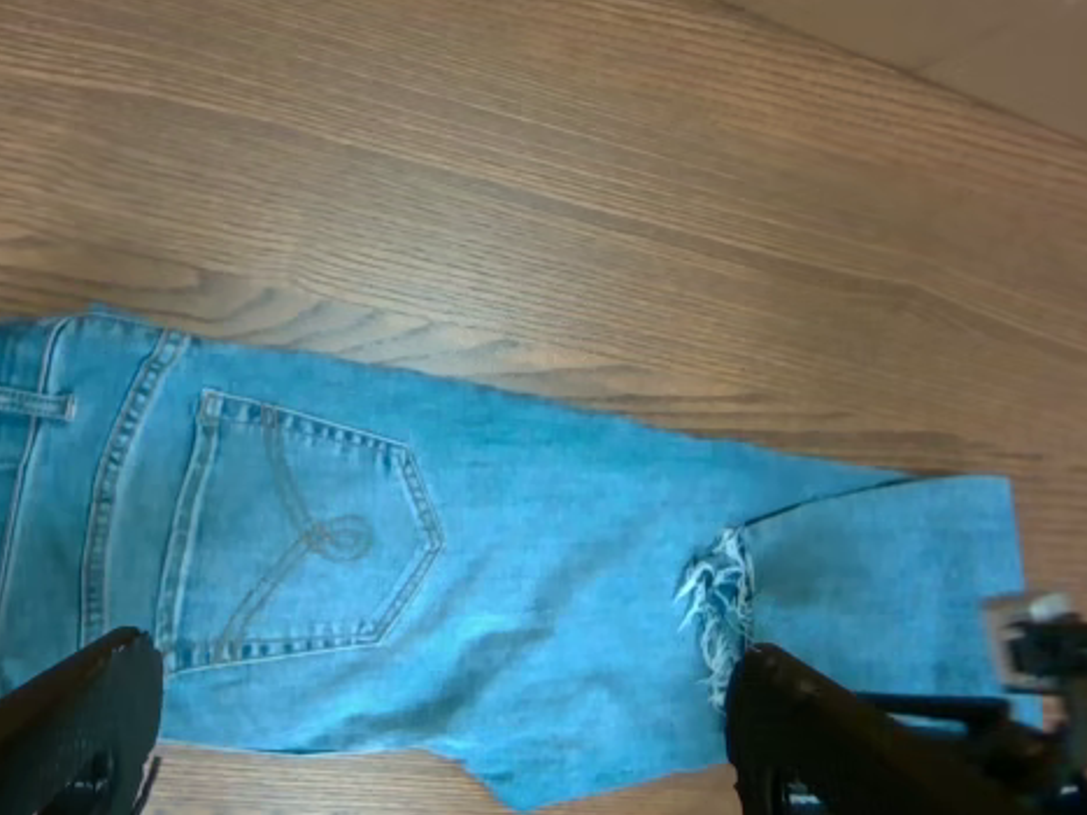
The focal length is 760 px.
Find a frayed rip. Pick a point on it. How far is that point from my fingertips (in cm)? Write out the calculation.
Where the fingertips would meet: at (442, 670), depth ~ 9.5 cm
Frayed rip: at (718, 573), depth ~ 49.6 cm
Ahead = object depth - fingertip depth = 49.6 - 9.5 = 40.1 cm
Right of the fingertips ~ 17.7 cm
Down from the fingertips ~ 7.9 cm
Distance = sqrt(ahead**2 + right**2 + down**2) = sqrt(40.1**2 + 17.7**2 + 7.9**2) = 44.5 cm
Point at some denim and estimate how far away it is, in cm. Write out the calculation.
Location: (450, 567)
Opposite edges: (430, 748), (483, 386)
Size in pixels = sqrt((483 - 430)**2 + (748 - 386)**2) = 366 px
Actual size ~ 21.0 cm
Depth = focal length * actual size / size in pixels = 760 * 21.0 / 366 = 43.6 cm
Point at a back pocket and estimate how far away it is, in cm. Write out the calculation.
Location: (303, 541)
Opposite edges: (172, 525), (419, 582)
Size in pixels = sqrt((419 - 172)**2 + (582 - 525)**2) = 253 px
Actual size ~ 14.0 cm
Depth = focal length * actual size / size in pixels = 760 * 14.0 / 253 = 42.1 cm
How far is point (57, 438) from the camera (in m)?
0.38
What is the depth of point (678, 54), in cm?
49.9
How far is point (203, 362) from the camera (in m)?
0.41
